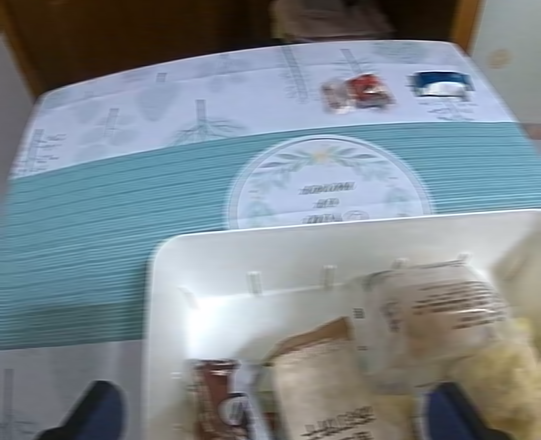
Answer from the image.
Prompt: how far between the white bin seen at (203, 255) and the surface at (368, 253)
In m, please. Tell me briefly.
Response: Straight line: 0.124 meters.

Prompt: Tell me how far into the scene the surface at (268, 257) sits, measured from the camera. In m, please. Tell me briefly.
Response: Close to 0.314 meters.

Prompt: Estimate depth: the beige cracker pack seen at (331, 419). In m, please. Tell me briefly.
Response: Depth: 0.235 meters.

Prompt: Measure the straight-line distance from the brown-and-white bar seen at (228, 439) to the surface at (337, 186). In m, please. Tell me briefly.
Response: It's about 0.266 meters.

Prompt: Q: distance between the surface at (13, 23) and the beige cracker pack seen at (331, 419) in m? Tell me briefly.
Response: I'd say 1.553 meters.

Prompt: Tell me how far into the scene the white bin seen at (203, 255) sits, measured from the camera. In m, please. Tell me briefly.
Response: Close to 0.306 meters.

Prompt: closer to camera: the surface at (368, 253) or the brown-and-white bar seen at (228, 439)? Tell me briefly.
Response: The brown-and-white bar seen at (228, 439) is closer to the camera.

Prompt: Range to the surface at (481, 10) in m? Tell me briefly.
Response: Somewhere near 0.688 meters.

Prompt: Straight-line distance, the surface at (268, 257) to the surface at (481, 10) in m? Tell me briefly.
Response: Somewhere around 0.720 meters.

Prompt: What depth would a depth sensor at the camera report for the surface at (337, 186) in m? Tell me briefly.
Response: About 0.426 meters from the camera.

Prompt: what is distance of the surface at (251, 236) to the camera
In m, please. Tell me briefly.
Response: 0.295 meters or so.

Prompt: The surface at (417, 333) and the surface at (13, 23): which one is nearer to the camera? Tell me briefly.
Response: That's the surface at (417, 333).

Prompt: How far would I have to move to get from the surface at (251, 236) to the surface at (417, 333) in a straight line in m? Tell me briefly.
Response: Around 0.131 meters.

